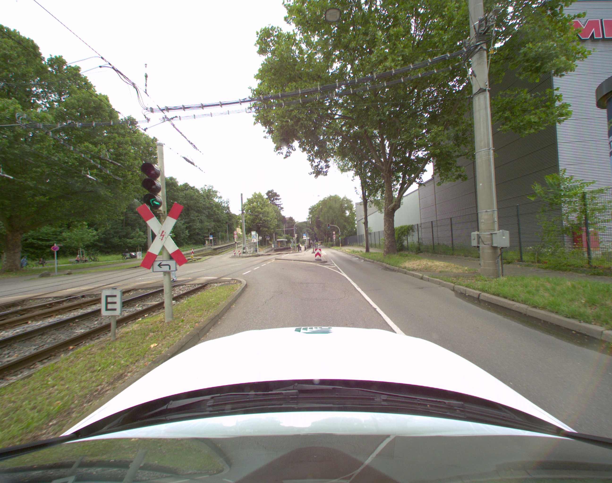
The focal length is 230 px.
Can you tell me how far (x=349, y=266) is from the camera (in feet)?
50.6

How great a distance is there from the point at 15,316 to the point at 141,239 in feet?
148

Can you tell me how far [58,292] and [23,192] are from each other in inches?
764

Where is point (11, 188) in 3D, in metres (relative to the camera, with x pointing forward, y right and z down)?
(19.89, -25.96, -4.44)

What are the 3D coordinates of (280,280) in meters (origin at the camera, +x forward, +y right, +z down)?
(9.81, -1.28, 1.68)

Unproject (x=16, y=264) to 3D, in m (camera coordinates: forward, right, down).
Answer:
(22.42, -28.76, 2.37)

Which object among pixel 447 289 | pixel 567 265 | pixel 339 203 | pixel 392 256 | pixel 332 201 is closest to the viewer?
pixel 447 289

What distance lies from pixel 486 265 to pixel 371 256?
12208 mm

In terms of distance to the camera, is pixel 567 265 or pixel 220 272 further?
pixel 220 272

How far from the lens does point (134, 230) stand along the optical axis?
51399mm

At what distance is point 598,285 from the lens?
16.7 ft

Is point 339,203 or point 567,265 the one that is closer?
point 567,265

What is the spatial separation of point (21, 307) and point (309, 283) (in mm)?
10454

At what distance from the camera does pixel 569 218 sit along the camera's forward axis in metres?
8.17

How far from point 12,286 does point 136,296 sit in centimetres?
1284

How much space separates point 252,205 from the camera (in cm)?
5432

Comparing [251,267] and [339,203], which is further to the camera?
[339,203]

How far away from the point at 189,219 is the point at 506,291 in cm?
6803

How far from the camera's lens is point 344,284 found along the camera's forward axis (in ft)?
28.2

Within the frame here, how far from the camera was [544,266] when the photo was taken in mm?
8846

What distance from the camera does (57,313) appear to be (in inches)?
267

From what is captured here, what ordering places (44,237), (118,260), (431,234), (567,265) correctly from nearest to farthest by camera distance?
(567,265)
(431,234)
(118,260)
(44,237)

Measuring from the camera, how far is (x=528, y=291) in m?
5.44
